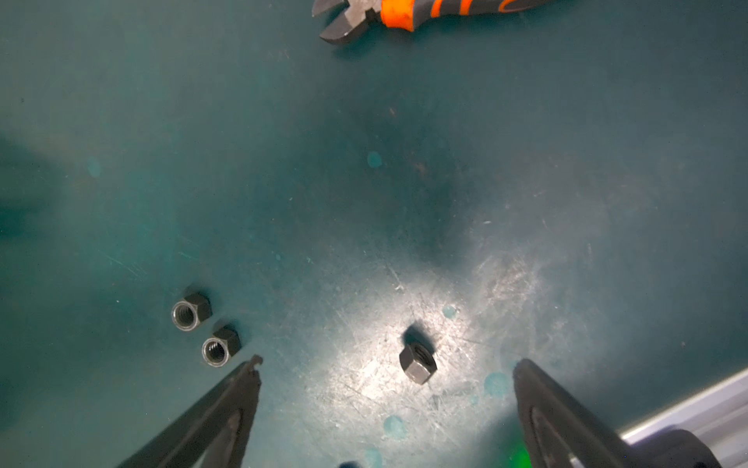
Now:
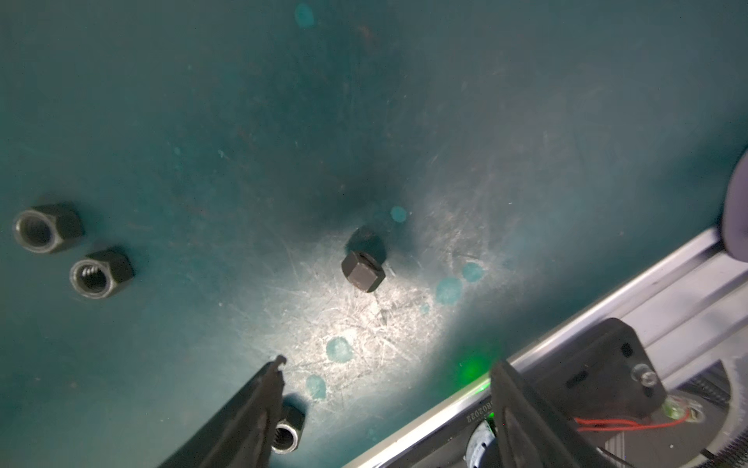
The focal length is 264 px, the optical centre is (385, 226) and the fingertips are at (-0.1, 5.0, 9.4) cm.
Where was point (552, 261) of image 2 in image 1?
[604, 366]
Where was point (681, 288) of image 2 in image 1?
out of view
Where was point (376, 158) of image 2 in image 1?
[429, 265]
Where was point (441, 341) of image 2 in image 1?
[490, 432]
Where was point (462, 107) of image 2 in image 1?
[506, 223]
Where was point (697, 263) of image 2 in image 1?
out of view
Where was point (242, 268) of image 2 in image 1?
[318, 348]
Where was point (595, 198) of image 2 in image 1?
[648, 307]
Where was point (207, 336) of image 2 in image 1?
[288, 401]
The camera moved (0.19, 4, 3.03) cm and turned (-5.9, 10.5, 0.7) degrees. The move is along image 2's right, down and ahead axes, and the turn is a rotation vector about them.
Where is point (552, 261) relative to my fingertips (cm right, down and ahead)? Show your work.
Same point in image 1: (604, 366)
Lens distortion: small, but non-square pixels can throw off triangulation
Depth by eye ~ 15.8 cm
Right of the camera = (x - centre x) * depth / focal length = (552 - 385) * 15.8 / 264 = 10.0 cm
Down from the camera = (y - centre y) * depth / focal length = (261 - 226) * 15.8 / 264 = 2.1 cm
Offset = (right, down, depth) - fingertips = (10.0, 2.1, 15.8) - (-0.1, 5.0, 9.4) = (10.1, -2.9, 6.4) cm
Is that point where the fingertips would close? no
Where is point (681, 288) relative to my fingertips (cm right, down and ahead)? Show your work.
Same point in image 1: out of view, so can't triangulate
Depth by eye ~ 16.7 cm
Right of the camera ~ 18.8 cm
Down from the camera ~ 3.7 cm
Offset = (right, down, depth) - fingertips = (18.8, 3.7, 16.7) - (-0.1, 5.0, 9.4) = (18.9, -1.3, 7.3) cm
Is that point where the fingertips would close? no
